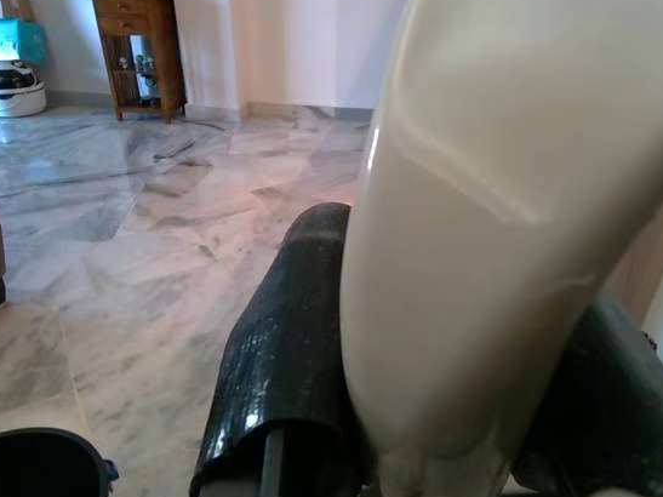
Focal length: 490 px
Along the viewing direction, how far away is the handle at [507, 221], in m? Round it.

approx. 0.06 meters

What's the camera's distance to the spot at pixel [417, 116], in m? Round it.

approx. 0.06 meters

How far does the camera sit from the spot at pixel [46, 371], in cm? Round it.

approx. 112 centimeters

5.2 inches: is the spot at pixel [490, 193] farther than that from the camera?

no

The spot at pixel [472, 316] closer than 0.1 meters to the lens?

yes

